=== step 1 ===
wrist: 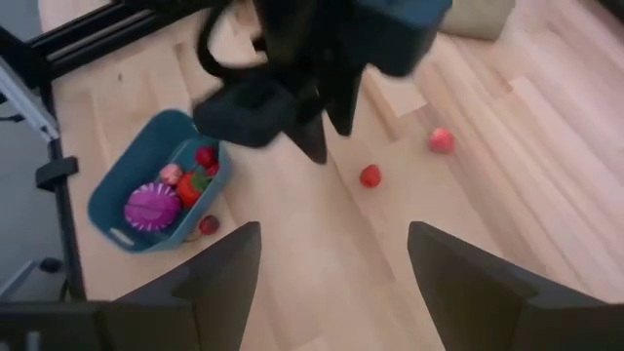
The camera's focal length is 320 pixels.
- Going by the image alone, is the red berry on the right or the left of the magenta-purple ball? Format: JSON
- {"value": "right"}
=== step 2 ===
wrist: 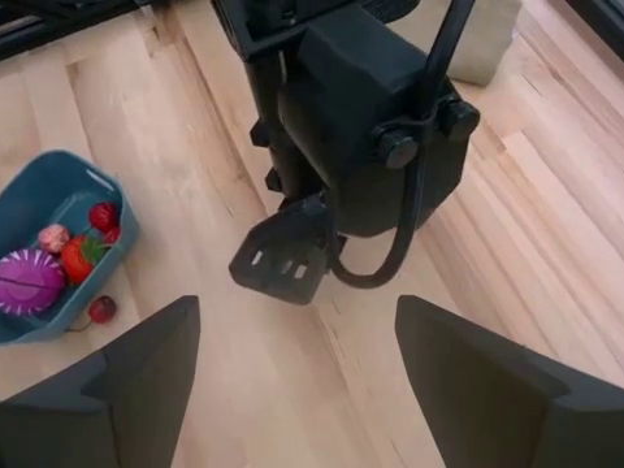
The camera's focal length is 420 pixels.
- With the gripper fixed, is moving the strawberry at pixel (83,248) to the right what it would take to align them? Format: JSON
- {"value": true}
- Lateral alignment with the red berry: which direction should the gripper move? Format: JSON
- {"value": "left"}
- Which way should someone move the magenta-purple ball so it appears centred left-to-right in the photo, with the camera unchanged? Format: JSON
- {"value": "right"}
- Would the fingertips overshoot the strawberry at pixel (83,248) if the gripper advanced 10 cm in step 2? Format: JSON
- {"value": false}
